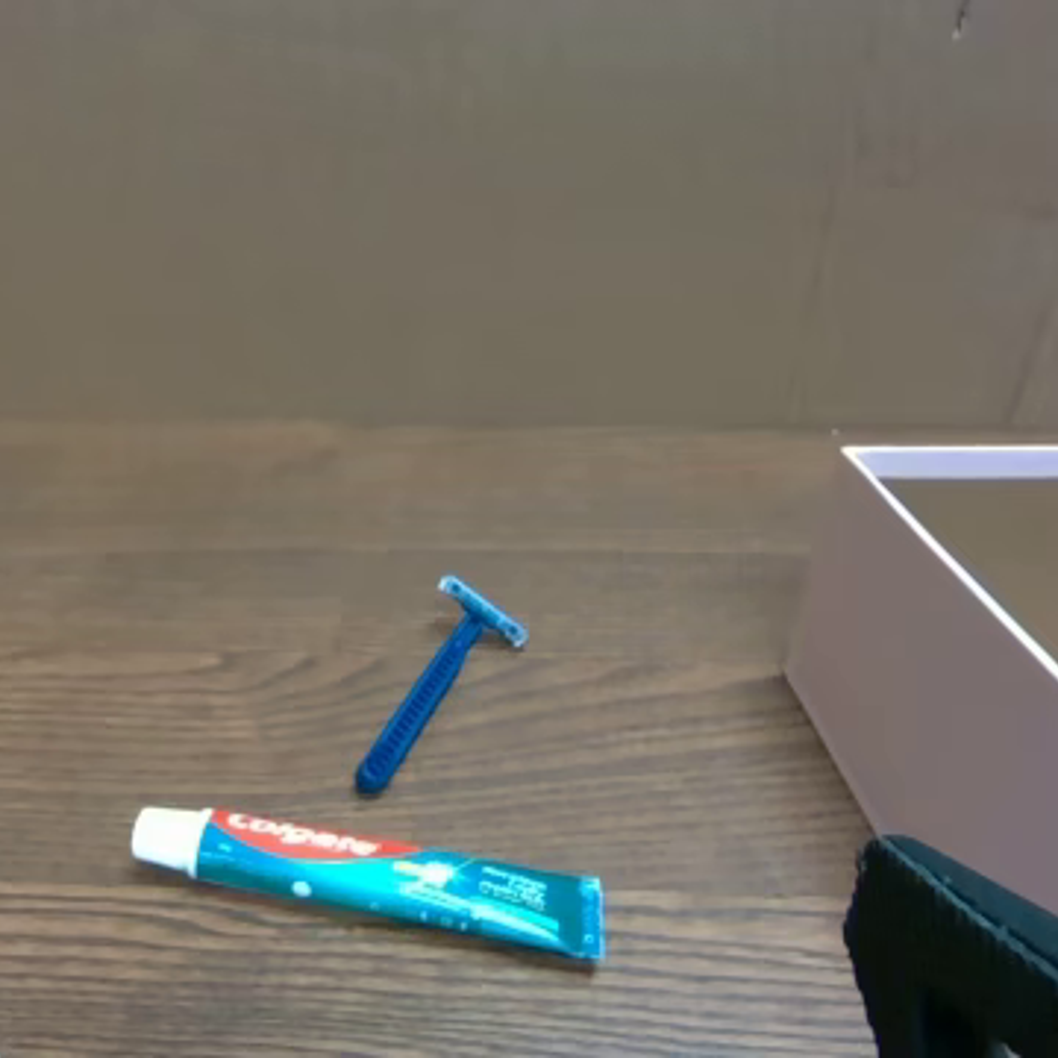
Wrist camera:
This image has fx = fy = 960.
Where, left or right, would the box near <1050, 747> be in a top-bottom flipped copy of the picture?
Right
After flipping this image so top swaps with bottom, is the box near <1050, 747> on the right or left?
Right
